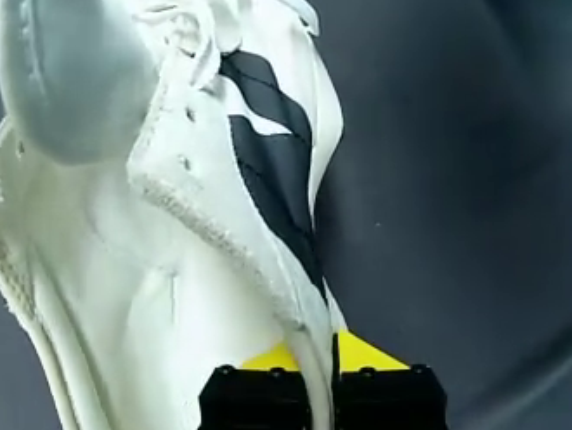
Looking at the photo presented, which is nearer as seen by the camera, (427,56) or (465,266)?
(465,266)

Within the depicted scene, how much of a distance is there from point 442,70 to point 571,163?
143 millimetres

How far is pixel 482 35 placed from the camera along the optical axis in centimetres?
27.1

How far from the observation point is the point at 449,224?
0.832ft

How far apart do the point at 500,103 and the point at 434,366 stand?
0.732 feet

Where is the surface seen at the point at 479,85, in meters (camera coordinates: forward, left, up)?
(0.265, -0.163, 0.110)

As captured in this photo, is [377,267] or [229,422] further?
[377,267]

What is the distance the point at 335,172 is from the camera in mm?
271

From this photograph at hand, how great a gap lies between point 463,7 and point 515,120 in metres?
0.125

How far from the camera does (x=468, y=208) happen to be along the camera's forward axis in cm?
25.3

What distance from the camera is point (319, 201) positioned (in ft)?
0.886

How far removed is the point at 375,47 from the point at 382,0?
0.189 ft

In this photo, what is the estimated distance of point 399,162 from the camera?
0.265 meters

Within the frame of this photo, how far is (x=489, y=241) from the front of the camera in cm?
24.7

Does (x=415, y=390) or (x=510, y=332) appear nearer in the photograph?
(x=415, y=390)

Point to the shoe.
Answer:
(160, 169)

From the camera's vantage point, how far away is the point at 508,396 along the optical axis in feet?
0.741

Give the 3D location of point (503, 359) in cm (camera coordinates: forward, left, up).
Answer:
(23.2, -16.6, -11.6)
